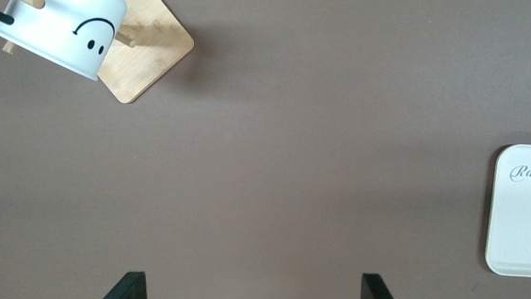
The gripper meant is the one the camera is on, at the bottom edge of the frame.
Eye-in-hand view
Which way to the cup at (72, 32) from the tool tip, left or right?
Left
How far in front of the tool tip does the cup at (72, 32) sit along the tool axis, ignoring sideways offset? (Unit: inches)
Roughly 6.8 inches
